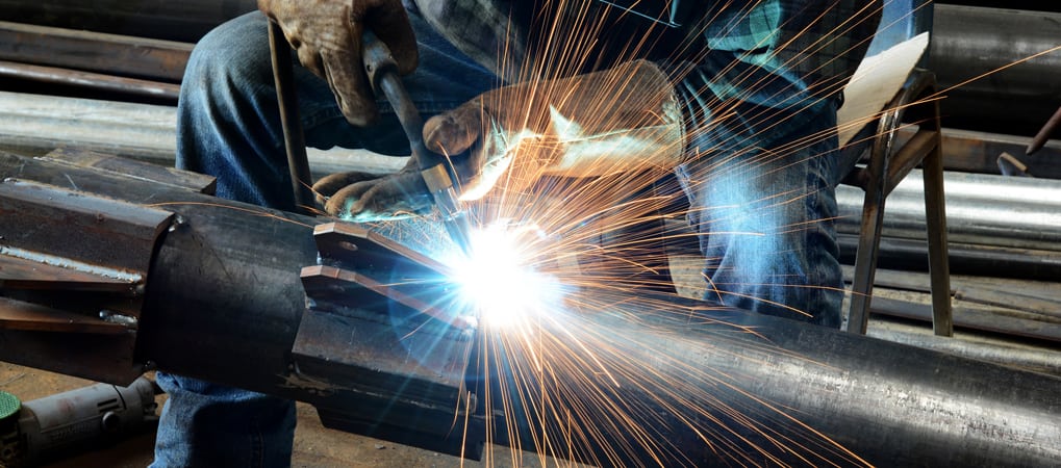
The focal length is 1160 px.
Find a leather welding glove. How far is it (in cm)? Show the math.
Position in the image: (537, 139)
Edges: (321, 190), (677, 102)
Size in pixels = √((677 − 321)² + (190 − 102)²) = 367 px
Real size ≈ 33.0 cm
Depth = focal length × real size / size in pixels = 1160 × 33.0 / 367 = 104.3 cm
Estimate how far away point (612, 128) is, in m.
1.050
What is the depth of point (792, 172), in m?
1.089
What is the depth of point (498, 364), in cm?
77.8
